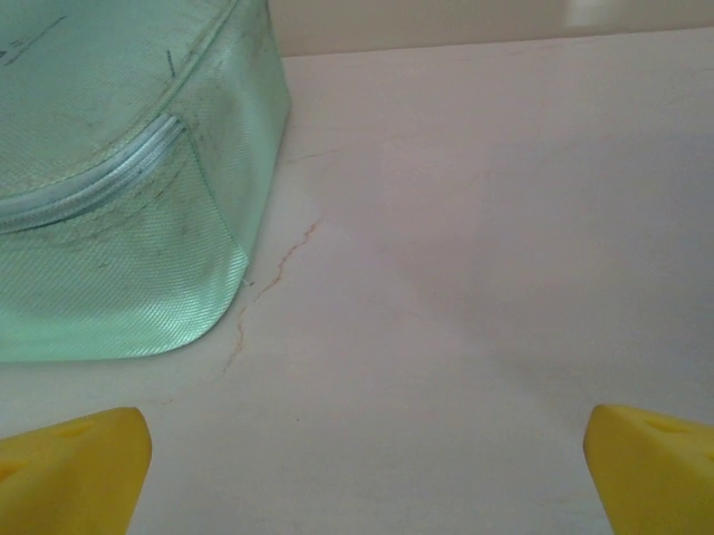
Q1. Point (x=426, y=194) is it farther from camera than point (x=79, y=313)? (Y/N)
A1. Y

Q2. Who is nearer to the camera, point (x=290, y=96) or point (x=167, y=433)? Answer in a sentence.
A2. I'd say point (x=167, y=433).

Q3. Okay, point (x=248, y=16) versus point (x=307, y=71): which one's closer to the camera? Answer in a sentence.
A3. That would be point (x=248, y=16).

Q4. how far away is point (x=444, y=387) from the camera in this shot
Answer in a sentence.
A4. It's roughly 6.5 in from the lens.

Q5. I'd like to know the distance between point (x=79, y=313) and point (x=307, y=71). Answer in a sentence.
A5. I get 11.2 in.

